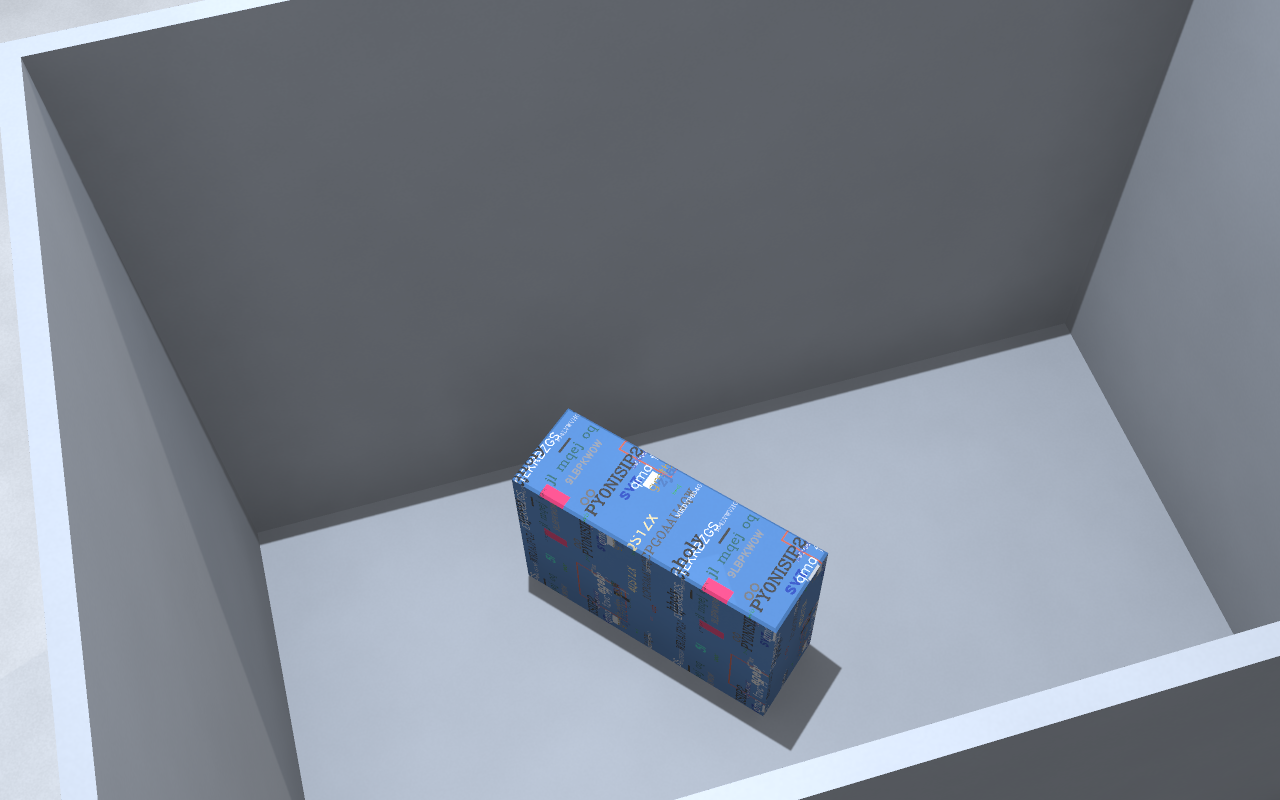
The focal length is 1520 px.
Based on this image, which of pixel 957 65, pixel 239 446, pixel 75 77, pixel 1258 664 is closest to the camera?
pixel 1258 664

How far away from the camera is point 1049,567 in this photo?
1.606 ft

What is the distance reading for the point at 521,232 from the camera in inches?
16.19

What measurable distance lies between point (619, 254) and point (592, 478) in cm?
6.5

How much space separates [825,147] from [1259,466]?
15.6 cm

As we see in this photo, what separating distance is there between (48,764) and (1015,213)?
0.342m

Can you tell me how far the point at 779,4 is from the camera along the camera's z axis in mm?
368

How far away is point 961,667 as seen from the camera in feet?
1.548

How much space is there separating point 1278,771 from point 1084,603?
0.166 meters

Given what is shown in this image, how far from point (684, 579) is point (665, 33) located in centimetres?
14.8

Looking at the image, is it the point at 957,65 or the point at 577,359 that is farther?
the point at 577,359

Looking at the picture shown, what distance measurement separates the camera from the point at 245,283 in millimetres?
396

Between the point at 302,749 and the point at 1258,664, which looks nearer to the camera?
the point at 1258,664

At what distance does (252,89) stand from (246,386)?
11.5 cm

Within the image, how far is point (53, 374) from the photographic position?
27.4cm

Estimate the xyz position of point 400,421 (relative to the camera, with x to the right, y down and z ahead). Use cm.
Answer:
(-7.4, 0.7, 47.0)

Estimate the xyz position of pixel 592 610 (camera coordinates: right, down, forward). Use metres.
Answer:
(-0.015, 0.067, 0.480)

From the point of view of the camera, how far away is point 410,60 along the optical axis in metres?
0.349

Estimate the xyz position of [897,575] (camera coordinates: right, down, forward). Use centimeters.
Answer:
(8.3, 5.7, 48.9)

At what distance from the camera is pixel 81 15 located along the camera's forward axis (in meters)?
0.634

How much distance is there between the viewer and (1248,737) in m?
0.284

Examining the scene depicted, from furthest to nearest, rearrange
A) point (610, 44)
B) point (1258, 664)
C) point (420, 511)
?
point (420, 511) > point (610, 44) > point (1258, 664)

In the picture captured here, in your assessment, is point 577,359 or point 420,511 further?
point 420,511
